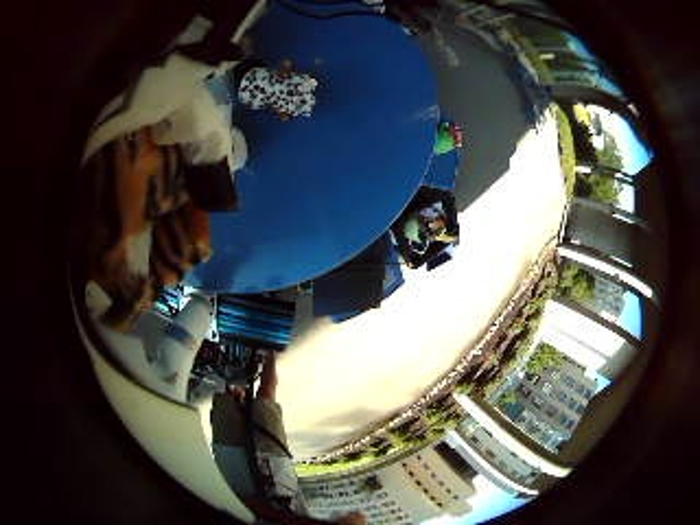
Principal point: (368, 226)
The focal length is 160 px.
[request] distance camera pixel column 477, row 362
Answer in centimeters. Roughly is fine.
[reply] I'd say 331 centimeters.
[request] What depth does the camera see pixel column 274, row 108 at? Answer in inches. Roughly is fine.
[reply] Estimated at 10 inches.
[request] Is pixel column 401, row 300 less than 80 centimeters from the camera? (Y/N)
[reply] N
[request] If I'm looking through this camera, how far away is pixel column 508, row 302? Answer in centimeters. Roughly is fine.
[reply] Somewhere near 335 centimeters.
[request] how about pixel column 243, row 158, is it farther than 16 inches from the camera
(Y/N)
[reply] N
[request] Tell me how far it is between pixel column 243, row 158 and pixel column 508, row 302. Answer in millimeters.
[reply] That's roughly 5405 millimeters.
